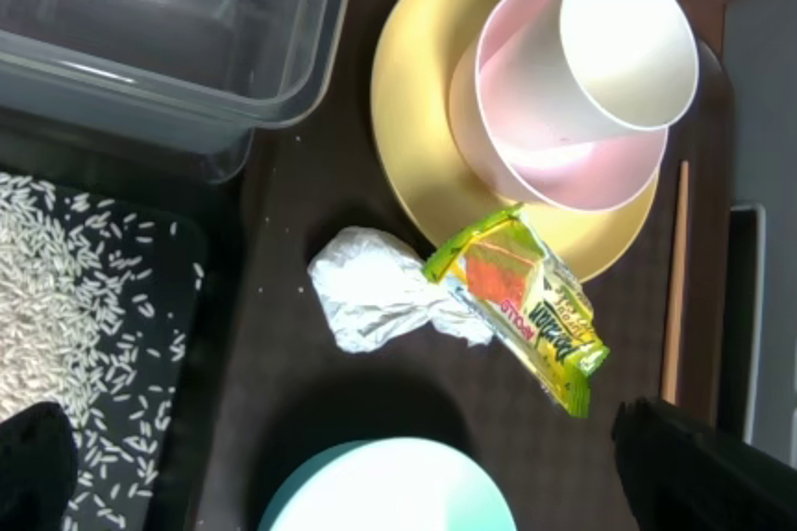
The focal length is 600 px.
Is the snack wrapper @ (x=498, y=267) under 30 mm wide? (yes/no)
no

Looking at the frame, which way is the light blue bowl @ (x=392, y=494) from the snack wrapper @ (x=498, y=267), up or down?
down

